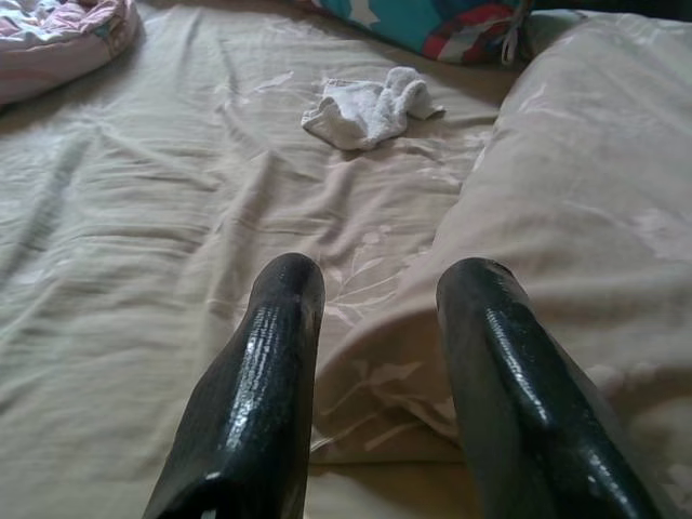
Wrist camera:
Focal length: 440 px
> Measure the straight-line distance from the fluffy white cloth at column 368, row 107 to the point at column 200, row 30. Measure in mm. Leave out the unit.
342
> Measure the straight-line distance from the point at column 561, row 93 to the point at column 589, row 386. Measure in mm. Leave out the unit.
392
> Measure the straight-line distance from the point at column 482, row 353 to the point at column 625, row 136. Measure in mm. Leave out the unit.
320
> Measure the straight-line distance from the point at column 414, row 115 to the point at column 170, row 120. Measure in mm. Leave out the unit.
279
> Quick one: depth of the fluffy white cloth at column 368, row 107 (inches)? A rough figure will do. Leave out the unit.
19
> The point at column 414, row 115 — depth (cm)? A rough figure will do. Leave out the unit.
50
